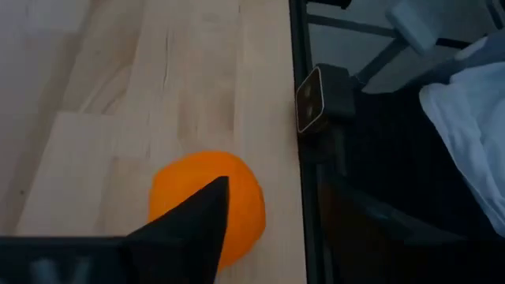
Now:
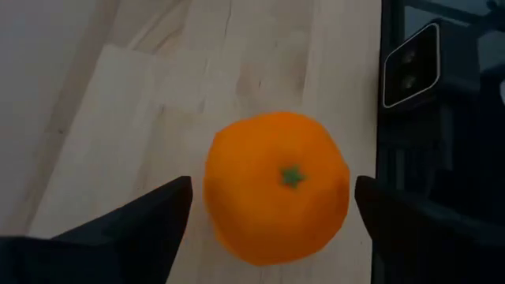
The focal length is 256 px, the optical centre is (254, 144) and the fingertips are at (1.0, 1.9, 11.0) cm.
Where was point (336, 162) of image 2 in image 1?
[250, 188]
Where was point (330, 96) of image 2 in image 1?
[256, 128]
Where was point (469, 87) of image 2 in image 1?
[348, 112]
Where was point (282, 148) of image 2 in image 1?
[204, 182]
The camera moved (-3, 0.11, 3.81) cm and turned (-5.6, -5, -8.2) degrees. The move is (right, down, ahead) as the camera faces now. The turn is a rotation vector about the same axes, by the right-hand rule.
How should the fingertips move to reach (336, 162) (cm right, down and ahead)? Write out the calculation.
In image 1: (250, 188)
Lens distortion: small
With the camera's turn undone = (250, 188) rotated by (5.6, 5, 8.2) degrees = (268, 163)
Disparity in x = 268 − 336 = -68 px
Pixels from centre = 268 − 254 = 14 px
Depth = (focal length × move right − pixels from centre × move ahead) / disparity = (256 × (-3) − 14 × 3.81) / (-68) = (-768 − 53.34) / (-68) = -821.34 / (-68) = 12.1 cm
Right of the camera = (x − centre x) × depth / focal length = (336 − 254) × 12.1 / 256 = 3.9 cm
Down from the camera = (y − centre y) × depth / focal length = (162 − 144) × 12.1 / 256 = 0.9 cm
Offset = (right, down, depth) − fingertips = (3.9, 0.9, 12.1) − (1.0, 1.9, 11.0) = (2.9, -1.0, 1.1) cm
Between the fingers? maybe
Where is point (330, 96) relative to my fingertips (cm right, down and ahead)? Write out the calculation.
In image 1: (256, 128)
Lens distortion: small
With the camera's turn undone = (256, 128) rotated by (5.6, 5, 8.2) degrees = (283, 105)
Disparity in x = 283 − 330 = -47 px
Pixels from centre = 283 − 254 = 29 px
Depth = (focal length × move right − pixels from centre × move ahead) / disparity = (256 × (-3) − 29 × 3.81) / (-47) = (-768 − 110.49) / (-47) = -878.49 / (-47) = 18.7 cm
Right of the camera = (x − centre x) × depth / focal length = (330 − 254) × 18.7 / 256 = 5.6 cm
Down from the camera = (y − centre y) × depth / focal length = (96 − 144) × 18.7 / 256 = -3.5 cm
Offset = (right, down, depth) − fingertips = (5.6, -3.5, 18.7) − (1.0, 1.9, 11.0) = (4.6, -5.4, 7.7) cm
Between the fingers? no
